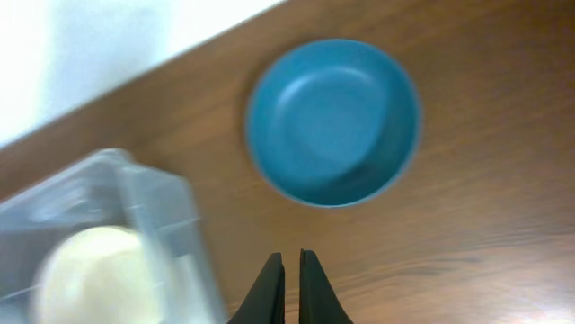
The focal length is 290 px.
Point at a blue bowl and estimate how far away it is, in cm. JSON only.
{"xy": [334, 122], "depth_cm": 39.1}
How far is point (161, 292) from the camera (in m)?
0.287
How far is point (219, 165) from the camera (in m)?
0.429
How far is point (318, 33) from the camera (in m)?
0.414
